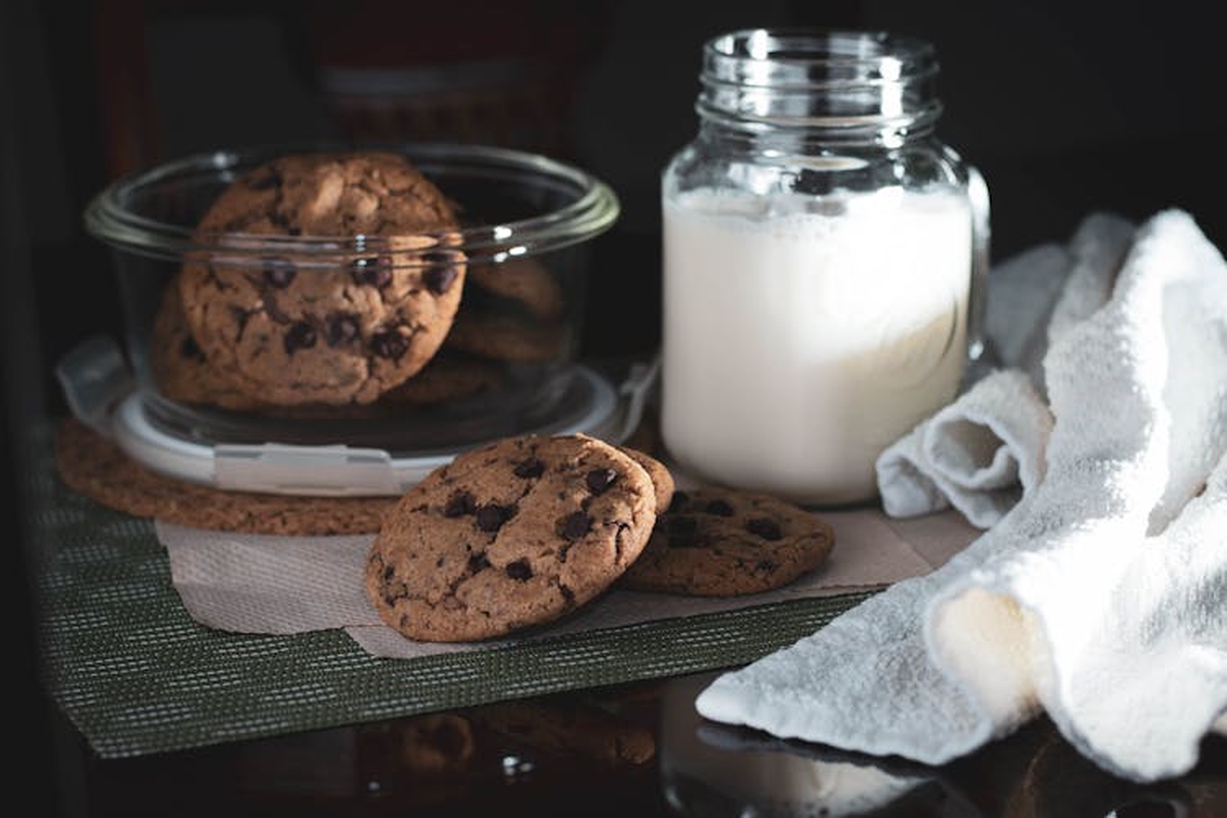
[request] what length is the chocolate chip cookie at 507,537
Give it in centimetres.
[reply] 7.7 cm
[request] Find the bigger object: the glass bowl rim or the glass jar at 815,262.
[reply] the glass bowl rim
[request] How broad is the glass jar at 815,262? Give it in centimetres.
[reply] 9.0 cm
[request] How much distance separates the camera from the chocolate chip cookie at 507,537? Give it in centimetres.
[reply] 68.8 cm
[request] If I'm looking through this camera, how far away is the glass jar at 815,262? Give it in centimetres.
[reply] 76.2 cm
